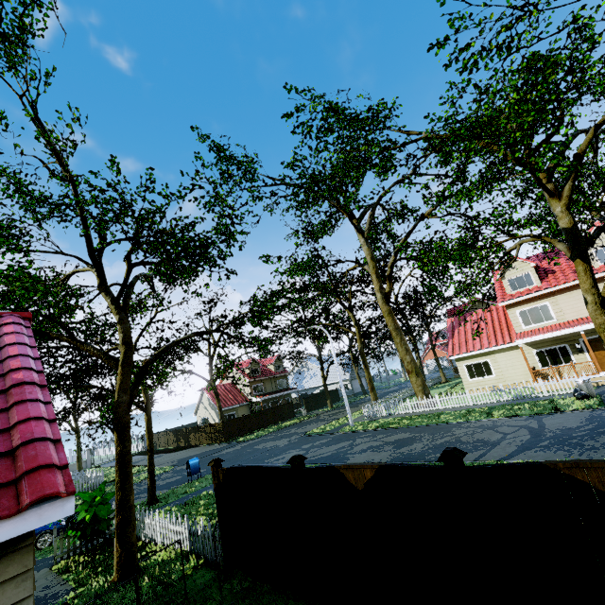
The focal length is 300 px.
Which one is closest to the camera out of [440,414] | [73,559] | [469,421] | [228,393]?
[73,559]

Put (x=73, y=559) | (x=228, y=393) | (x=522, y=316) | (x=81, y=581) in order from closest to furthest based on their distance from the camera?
1. (x=81, y=581)
2. (x=73, y=559)
3. (x=522, y=316)
4. (x=228, y=393)

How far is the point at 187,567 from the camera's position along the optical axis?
7785mm

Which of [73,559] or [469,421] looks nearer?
[73,559]

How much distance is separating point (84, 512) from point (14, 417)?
9005mm

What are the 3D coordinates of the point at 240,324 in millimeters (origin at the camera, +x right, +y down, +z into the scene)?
(-9237, 3314, 45125)

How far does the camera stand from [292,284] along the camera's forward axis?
126ft

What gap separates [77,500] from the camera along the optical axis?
67.3 ft

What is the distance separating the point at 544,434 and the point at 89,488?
30247 millimetres

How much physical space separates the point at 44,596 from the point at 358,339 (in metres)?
30.3

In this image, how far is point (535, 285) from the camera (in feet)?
71.2

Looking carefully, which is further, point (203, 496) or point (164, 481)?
point (164, 481)

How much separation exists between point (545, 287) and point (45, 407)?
27.0m

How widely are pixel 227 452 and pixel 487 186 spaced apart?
26914 mm

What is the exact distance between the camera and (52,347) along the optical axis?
16.2m

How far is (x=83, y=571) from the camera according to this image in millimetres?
9281

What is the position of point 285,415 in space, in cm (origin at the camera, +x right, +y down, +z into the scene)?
(-224, 1526, 4088)

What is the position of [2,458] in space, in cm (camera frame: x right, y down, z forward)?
(-357, 186, 360)

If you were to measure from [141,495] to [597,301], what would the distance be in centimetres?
2336

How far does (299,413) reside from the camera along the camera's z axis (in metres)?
44.6

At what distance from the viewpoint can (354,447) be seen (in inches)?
692

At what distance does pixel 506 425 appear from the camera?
14.7 m

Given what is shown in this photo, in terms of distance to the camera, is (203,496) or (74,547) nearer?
(74,547)
